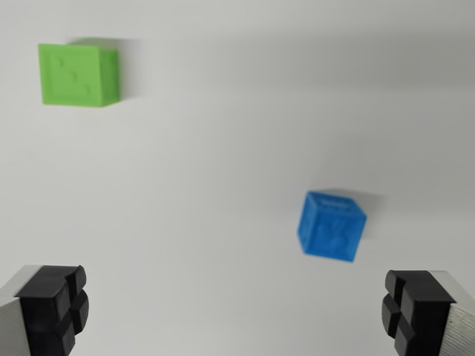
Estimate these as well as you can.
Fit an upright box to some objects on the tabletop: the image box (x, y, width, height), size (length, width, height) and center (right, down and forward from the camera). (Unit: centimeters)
1. green cube: [39, 44, 80, 63]; [5.7, 5.2, 5.5]; [-14.8, -9.9, 36.8] cm
2. blue cube: [298, 192, 69, 70]; [5.8, 5.8, 4.9]; [10.0, 5.0, 41.3] cm

